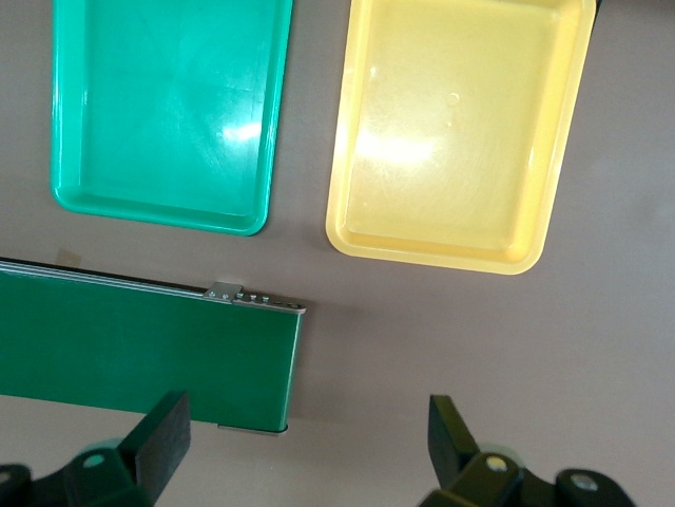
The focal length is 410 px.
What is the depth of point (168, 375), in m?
0.467
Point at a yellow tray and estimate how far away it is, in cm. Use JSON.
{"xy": [458, 99], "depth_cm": 48.3}
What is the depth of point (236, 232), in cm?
48.5
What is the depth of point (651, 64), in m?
0.479
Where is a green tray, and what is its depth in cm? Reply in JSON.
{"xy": [167, 90], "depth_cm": 47.5}
